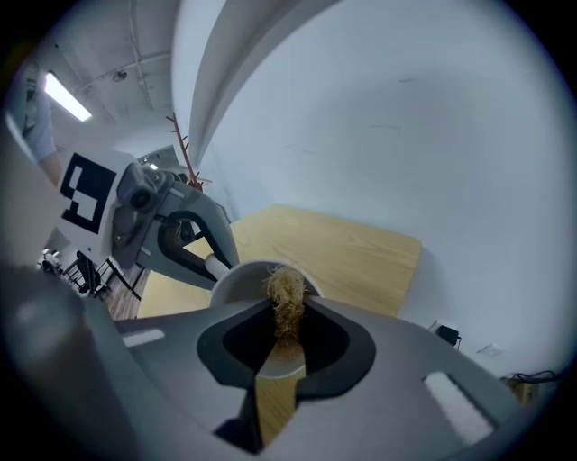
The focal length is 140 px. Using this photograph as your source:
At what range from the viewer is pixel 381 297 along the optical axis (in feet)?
0.57

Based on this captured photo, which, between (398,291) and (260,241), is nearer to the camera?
(398,291)

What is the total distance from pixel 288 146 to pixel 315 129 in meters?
0.13

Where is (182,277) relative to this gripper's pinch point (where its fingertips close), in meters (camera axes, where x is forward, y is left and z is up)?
(0.007, 0.103, 0.002)

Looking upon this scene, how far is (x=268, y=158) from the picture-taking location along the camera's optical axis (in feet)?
1.76

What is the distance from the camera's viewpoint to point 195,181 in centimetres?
103.6

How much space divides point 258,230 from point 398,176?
0.42m

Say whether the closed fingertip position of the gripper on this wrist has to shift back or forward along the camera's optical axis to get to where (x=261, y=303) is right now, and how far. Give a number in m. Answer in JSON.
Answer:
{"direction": "back", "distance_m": 0.021}

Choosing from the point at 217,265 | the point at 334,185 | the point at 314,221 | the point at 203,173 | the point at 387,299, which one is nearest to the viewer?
the point at 217,265

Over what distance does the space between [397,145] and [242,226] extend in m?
0.52

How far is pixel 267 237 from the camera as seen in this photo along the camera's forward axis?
40.1 centimetres

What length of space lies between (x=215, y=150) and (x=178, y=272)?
50.74 inches

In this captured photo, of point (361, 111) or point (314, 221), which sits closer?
point (361, 111)

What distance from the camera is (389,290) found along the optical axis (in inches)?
7.08

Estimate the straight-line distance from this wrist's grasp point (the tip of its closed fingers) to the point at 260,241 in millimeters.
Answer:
293

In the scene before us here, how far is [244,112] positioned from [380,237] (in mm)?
714

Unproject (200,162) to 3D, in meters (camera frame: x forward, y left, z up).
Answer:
(1.779, 1.400, 1.030)

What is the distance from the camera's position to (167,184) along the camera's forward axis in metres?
0.10

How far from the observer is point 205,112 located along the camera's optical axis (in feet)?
2.35

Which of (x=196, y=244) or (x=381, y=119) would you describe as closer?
(x=381, y=119)

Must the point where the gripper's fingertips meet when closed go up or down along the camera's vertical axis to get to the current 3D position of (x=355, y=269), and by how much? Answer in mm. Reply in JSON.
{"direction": "down", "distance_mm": 24}

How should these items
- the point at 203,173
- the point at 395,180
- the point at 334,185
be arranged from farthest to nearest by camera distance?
the point at 203,173, the point at 334,185, the point at 395,180

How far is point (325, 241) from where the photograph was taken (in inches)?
12.75

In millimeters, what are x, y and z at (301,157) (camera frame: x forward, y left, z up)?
(407, -36, 229)

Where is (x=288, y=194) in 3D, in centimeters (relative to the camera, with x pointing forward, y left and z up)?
(55.5, 0.6, 13.9)

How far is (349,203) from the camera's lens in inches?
14.25

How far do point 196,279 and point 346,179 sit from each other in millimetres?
374
